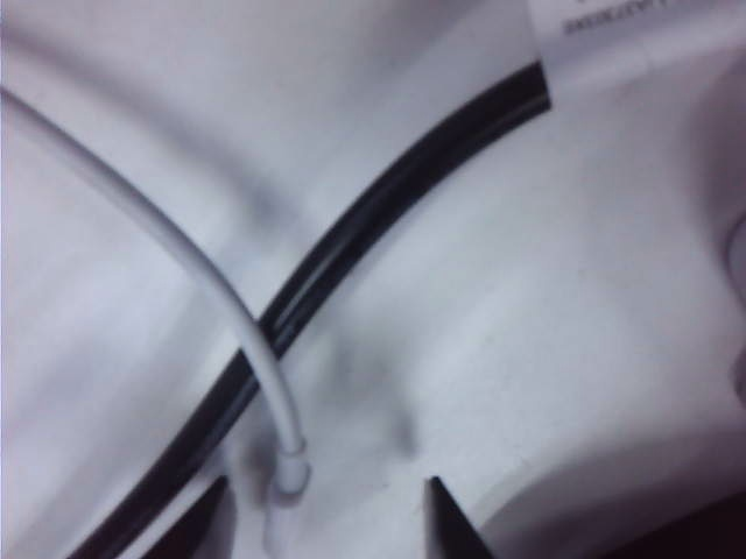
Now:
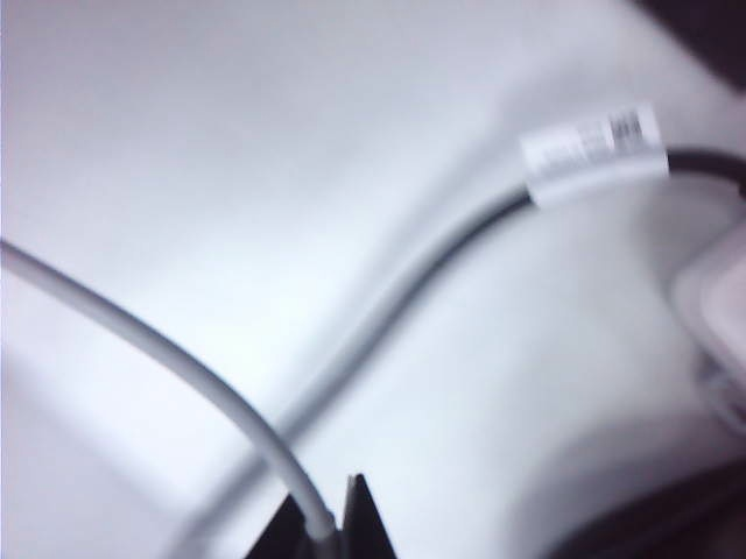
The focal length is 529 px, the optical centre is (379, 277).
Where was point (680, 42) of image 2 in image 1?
out of view
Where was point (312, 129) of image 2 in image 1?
out of view
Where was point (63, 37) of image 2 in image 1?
out of view
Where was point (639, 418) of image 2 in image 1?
[653, 438]
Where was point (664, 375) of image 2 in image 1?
[699, 376]
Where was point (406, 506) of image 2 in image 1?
out of view
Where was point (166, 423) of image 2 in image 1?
out of view
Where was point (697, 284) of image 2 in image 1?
out of view
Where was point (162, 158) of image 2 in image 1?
out of view
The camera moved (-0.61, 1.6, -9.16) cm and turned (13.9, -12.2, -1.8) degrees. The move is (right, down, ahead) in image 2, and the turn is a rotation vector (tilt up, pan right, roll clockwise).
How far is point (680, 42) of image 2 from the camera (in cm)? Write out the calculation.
Match in image 1: out of view, so can't triangulate
Depth ~ 17.2 cm
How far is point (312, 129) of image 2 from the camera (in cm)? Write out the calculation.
Match in image 1: out of view, so can't triangulate
Depth ~ 18.9 cm
